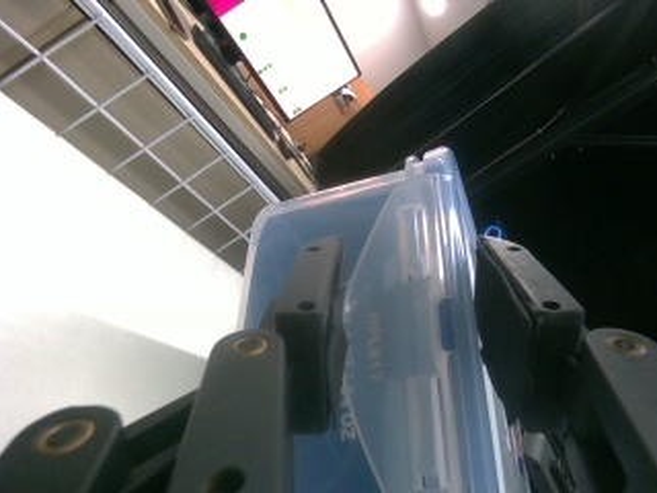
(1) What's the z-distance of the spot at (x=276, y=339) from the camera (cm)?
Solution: The camera is 7.5 centimeters from the spot at (x=276, y=339).
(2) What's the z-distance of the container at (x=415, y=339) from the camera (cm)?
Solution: The camera is 9.3 centimeters from the container at (x=415, y=339).
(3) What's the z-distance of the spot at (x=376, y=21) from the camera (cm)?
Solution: The camera is 305.0 centimeters from the spot at (x=376, y=21).
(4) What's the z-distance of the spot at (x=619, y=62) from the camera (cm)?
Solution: The camera is 118.4 centimeters from the spot at (x=619, y=62).
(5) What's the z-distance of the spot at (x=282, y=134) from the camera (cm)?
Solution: The camera is 179.3 centimeters from the spot at (x=282, y=134).
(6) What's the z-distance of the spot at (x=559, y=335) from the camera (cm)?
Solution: The camera is 7.4 centimeters from the spot at (x=559, y=335).
